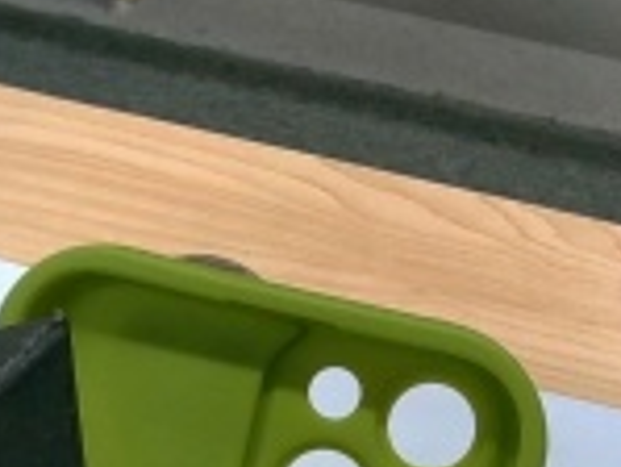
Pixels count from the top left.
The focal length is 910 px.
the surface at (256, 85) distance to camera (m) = 1.40
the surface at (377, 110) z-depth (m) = 1.38
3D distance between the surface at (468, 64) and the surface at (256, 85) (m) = 0.35
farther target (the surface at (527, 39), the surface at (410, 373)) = surface at (527, 39)
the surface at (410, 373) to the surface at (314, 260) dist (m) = 0.17
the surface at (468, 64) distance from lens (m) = 1.47
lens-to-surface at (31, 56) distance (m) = 1.42
